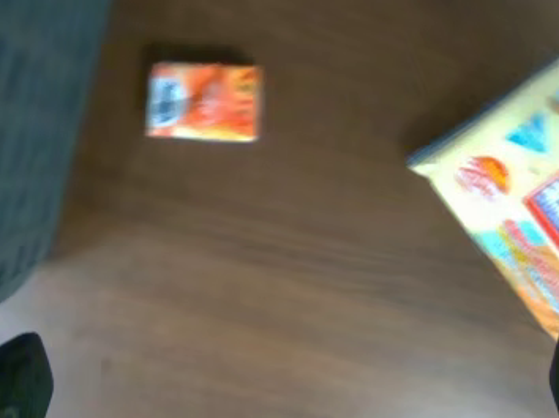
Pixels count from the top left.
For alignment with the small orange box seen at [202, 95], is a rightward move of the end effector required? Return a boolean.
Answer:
false
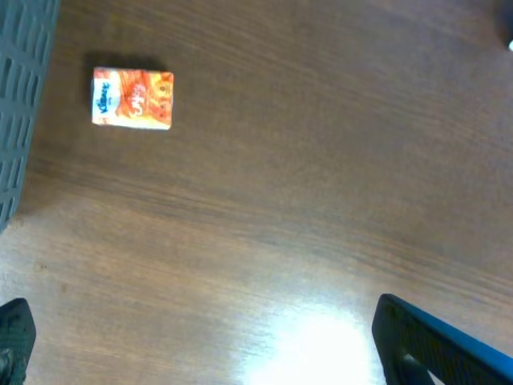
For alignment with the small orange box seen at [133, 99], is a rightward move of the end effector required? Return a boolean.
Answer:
false
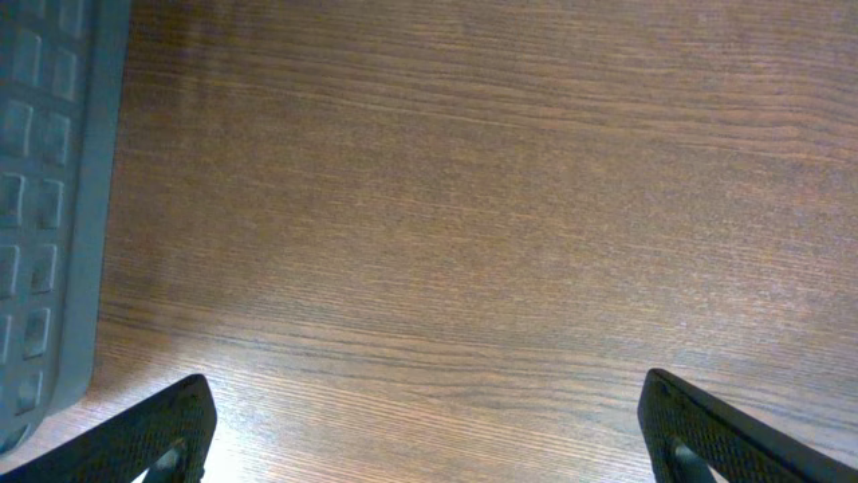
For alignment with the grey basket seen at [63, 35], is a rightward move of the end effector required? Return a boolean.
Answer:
false
